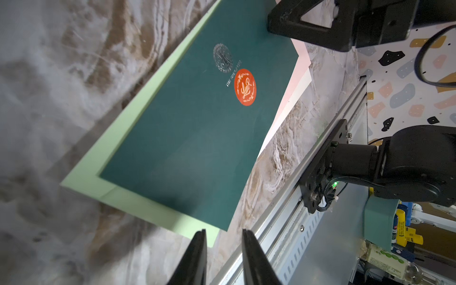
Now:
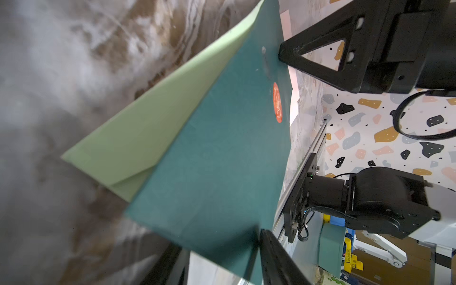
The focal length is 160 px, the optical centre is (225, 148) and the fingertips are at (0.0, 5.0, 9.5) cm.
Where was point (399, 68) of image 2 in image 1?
[388, 13]
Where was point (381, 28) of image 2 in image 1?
out of view
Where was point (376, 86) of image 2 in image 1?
[376, 36]
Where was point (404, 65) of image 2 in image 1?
[394, 8]
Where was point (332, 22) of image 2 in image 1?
out of view
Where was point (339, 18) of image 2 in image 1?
out of view
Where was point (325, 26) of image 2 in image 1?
out of view
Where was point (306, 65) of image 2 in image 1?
[295, 31]
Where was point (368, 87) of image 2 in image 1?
[367, 40]
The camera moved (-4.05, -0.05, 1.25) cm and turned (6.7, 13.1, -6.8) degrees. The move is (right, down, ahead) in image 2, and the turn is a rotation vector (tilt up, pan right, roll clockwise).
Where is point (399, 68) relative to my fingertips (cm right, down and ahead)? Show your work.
Same point in image 1: (388, 13)
Lens distortion: small
Without the rotation = (388, 13) rotated by (-6.7, -13.1, 6.8) degrees = (329, 74)
Shift in x = 329 - 399 = -70 px
Pixels from centre = 329 - 225 = 104 px
Depth = (focal length * move right - pixels from centre * move ahead) / shift = (160 * (-4.05) - 104 * 1.25) / (-70) = (-648 - 130) / (-70) = -778 / (-70) = 11.1 cm
Right of the camera ≈ 12.1 cm
Down from the camera ≈ -5.2 cm
From the fingertips = (right, down, depth) - fingertips = (12.1, -5.2, 11.1) - (0.0, 5.0, 9.5) = (12.1, -10.2, 1.6) cm
Between the fingers? no
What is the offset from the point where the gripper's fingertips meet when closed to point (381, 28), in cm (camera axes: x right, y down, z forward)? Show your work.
Same point in image 1: out of view, so can't triangulate
Depth ≈ 11.2 cm
Right of the camera ≈ 11.0 cm
Down from the camera ≈ -7.8 cm
From the fingertips = (right, down, depth) - fingertips = (11.0, -7.8, 11.2) - (0.0, 5.0, 9.5) = (11.0, -12.8, 1.7) cm
Between the fingers? no
